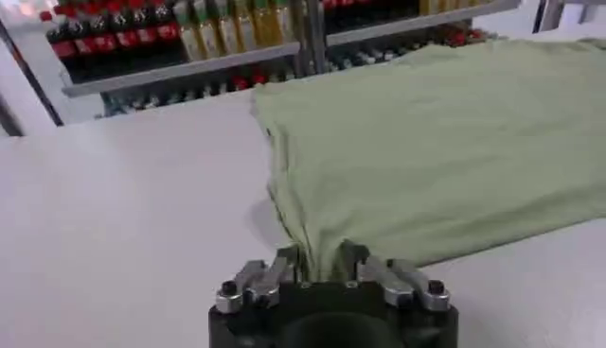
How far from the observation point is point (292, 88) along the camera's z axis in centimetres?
53.2

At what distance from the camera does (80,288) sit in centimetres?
26.1

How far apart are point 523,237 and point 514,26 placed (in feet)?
7.63

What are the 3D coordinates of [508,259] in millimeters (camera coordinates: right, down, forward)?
(159, 65, 237)

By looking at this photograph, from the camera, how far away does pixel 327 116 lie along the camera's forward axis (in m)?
0.44

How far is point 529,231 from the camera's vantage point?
10.02 inches

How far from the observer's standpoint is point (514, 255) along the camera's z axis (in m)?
0.24

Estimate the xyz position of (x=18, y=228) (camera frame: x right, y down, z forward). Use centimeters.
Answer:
(-31.2, 5.9, 34.2)

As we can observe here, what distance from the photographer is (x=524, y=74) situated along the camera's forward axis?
18.31 inches

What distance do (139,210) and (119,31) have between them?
1.03 m

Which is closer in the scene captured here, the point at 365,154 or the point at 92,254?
the point at 92,254

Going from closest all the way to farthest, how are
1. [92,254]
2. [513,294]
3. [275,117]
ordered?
[513,294] → [92,254] → [275,117]

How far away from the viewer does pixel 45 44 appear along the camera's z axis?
4.772 feet

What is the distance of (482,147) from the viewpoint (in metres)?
0.34

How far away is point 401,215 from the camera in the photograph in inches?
10.87

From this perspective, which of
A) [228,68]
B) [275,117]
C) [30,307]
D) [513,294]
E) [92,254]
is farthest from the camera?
[228,68]

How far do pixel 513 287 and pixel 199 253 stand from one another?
0.25m

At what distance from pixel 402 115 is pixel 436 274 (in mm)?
237

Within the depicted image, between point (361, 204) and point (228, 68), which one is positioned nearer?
point (361, 204)

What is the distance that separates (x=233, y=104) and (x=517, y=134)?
40.6cm

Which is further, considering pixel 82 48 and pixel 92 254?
pixel 82 48

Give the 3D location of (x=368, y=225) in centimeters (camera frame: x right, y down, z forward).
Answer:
(5.9, 4.4, 27.2)

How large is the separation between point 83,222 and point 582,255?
0.46 metres
